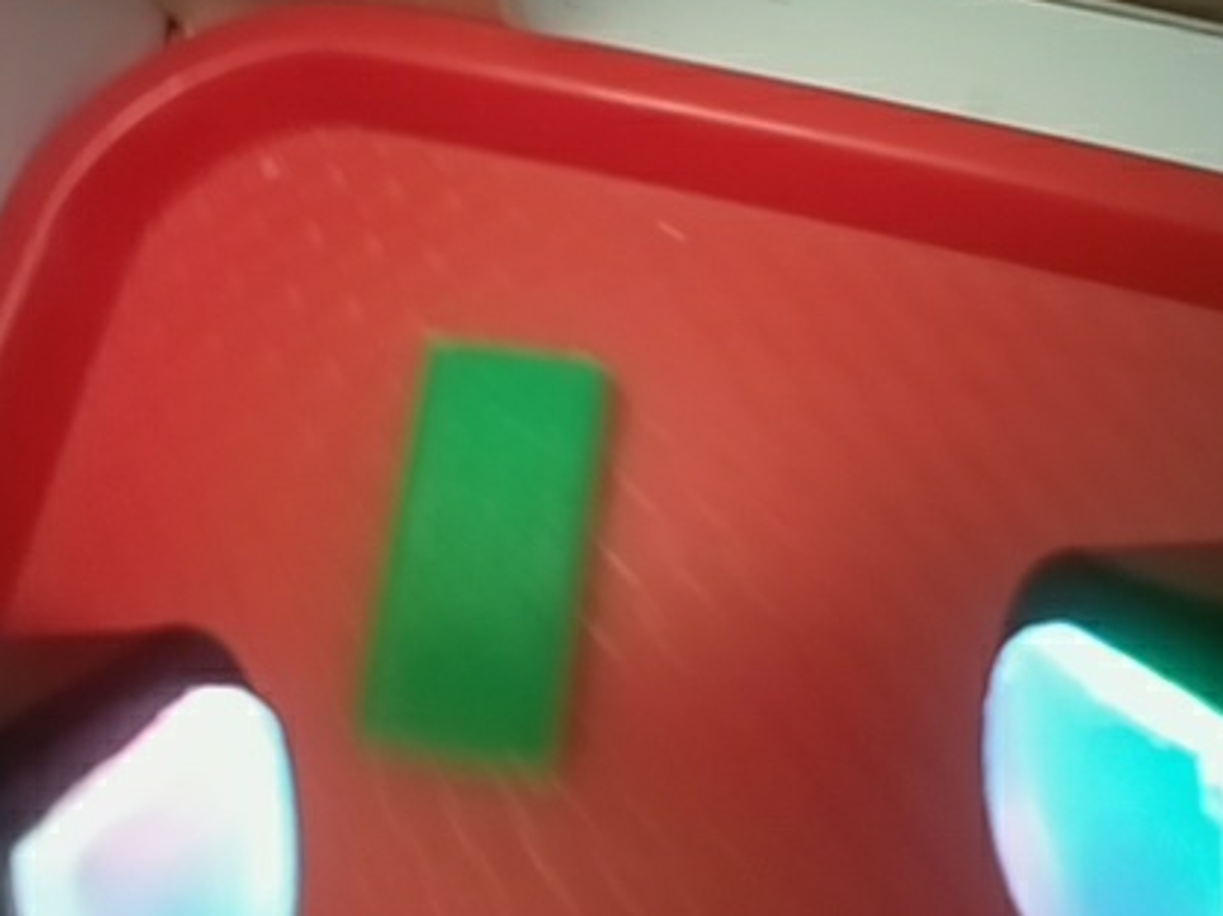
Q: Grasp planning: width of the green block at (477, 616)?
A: about 2.8 centimetres
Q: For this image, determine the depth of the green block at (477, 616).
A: about 14.2 centimetres
